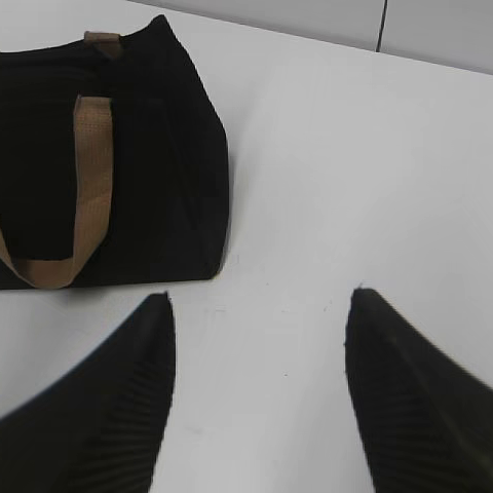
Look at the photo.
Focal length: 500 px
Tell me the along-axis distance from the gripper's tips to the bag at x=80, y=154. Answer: ~0.252 meters
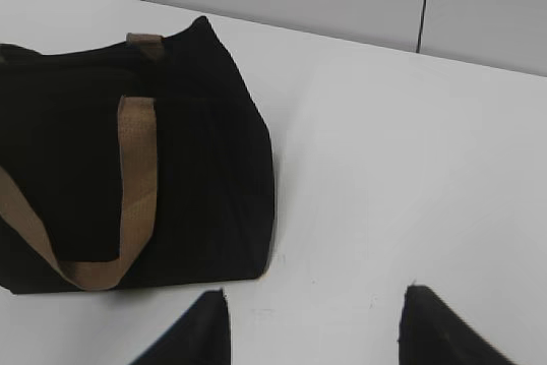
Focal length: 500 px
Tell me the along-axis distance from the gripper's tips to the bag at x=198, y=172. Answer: ~0.260 meters
